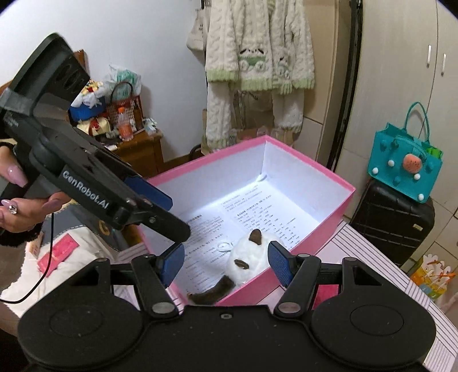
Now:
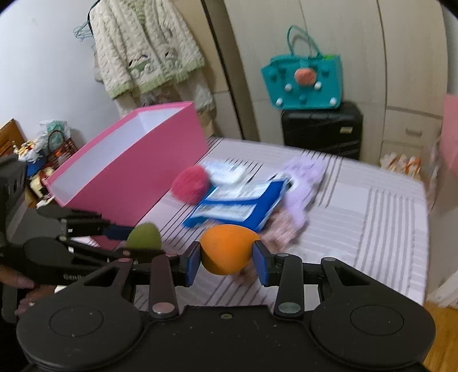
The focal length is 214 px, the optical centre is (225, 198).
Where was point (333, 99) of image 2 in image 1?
[422, 195]
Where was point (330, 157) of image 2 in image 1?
[423, 295]
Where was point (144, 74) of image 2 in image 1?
[252, 70]
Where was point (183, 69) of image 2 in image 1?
[290, 82]
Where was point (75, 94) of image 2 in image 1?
[160, 51]
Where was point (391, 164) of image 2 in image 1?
[430, 263]
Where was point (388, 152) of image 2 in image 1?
[433, 253]
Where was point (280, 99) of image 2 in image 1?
[377, 168]
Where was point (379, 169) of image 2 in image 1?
[445, 319]
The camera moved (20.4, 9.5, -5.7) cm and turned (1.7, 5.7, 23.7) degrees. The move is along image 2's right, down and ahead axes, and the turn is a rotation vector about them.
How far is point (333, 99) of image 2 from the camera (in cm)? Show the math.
In image 1: (422, 195)
Lens distortion: too large to triangulate
Depth ≈ 66.2 cm
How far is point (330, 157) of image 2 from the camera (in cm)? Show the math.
In image 1: (423, 295)
Lens distortion: too large to triangulate
Depth ≈ 31.4 cm
